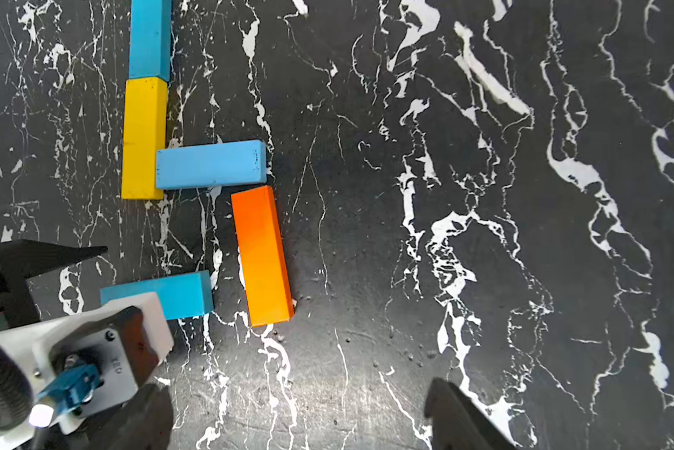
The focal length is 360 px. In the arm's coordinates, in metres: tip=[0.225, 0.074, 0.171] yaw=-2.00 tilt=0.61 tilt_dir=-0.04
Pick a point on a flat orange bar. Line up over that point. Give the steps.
Flat orange bar: pixel (262, 255)
Spot straight below the gripper: (365, 297)
Gap right in the image ≈ -0.069 m
Gap up in the image ≈ 0.026 m
Image right, in the arm's axes = (cos(yaw), sin(yaw)) = (cos(-2.00), sin(-2.00)) = (-0.416, -0.909)
Image up, in the arm's axes = (-sin(yaw), cos(yaw)) = (0.909, -0.416)
Move = gap right × image right + gap up × image up = -0.069 × (-0.416, -0.909) + 0.026 × (0.909, -0.416) = (0.052, 0.052) m
Goal = tip + move = (0.225, 0.074) + (0.052, 0.052) = (0.277, 0.126) m
Length of the move = √(0.052² + 0.052²) = 0.074 m
Lined up to begin with (within 0.02 m)? 0.074 ≥ 0.02, so no
